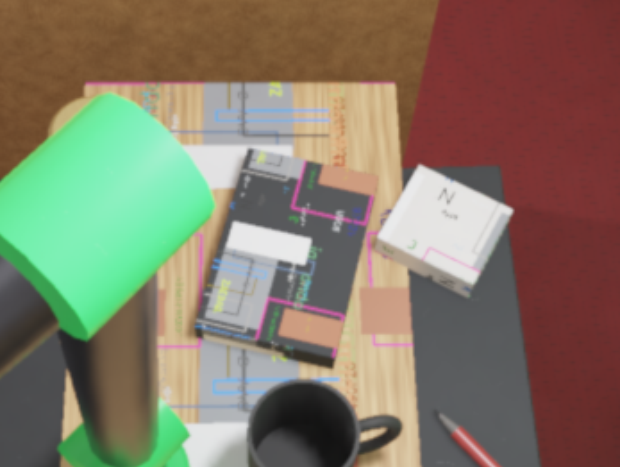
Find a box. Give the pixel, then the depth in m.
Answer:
(442, 229), 0.926 m

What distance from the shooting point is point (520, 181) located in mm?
1770

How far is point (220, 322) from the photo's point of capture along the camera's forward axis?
34.73 inches

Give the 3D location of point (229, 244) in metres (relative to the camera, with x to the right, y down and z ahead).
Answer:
(-0.065, 0.009, 0.914)

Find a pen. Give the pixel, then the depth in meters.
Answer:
(490, 466), 0.856 meters

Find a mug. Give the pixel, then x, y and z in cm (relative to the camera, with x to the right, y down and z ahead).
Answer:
(308, 446), at (-0.1, 16.3, 86.3)

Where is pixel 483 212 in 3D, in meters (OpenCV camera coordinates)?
(0.142, -0.017, 0.935)

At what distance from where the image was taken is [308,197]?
36.84 inches

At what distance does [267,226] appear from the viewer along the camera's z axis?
0.922m

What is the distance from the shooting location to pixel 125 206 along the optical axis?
38.2 cm

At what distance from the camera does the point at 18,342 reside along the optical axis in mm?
411

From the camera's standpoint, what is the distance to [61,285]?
0.371 meters

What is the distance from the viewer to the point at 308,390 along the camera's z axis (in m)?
0.801
